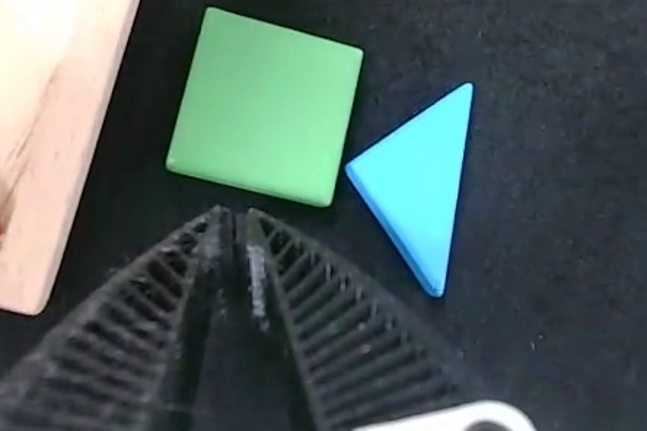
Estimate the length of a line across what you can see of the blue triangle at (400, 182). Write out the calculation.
Physical size ≈ 2.6 cm
Edges: (347, 175), (460, 191)
Size in the image = √((460 − 347)² + (191 − 175)²) = 114 px
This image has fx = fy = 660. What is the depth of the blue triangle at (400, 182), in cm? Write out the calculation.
Depth = focal length × physical size ÷ size in the image = 660 × 2.6 ÷ 114 = 15.1 cm
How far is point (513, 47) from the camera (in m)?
0.165
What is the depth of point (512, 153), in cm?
16.2
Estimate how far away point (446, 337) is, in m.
0.153
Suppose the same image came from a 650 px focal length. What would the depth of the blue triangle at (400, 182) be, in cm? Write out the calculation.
Depth = focal length × physical size ÷ size in the image = 650 × 2.6 ÷ 114 = 14.8 cm
